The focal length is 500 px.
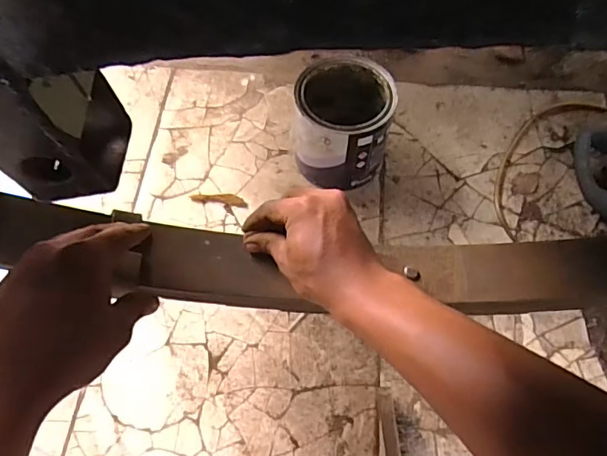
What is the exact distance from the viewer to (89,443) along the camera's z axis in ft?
2.101

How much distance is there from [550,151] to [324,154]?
40.0 centimetres

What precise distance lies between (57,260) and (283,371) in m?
0.449

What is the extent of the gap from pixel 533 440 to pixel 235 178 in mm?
641

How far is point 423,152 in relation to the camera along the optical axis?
84.4 centimetres

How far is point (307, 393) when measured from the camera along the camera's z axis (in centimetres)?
67.2

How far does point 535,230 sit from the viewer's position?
0.787 meters

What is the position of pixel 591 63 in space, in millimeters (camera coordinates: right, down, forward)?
(519, -297, 895)

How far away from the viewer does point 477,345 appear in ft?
0.993

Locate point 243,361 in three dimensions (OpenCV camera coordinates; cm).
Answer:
(-8.3, 18.6, 69.2)

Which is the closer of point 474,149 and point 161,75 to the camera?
point 474,149

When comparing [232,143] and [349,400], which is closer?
[349,400]

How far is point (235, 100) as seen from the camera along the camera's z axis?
907 mm

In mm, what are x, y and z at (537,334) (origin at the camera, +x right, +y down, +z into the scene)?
(333, 151, 705)

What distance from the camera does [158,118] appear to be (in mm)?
889

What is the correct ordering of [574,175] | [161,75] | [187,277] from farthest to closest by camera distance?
[161,75], [574,175], [187,277]

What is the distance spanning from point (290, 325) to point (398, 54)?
1.860ft

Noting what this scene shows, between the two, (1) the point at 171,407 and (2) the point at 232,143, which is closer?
(1) the point at 171,407

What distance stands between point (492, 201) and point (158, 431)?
604 mm

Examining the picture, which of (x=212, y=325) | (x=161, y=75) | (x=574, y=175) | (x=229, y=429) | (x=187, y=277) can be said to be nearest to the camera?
(x=187, y=277)

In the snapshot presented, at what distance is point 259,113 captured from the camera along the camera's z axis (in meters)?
0.891

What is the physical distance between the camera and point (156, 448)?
641mm

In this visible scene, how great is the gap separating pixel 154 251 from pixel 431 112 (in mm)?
615
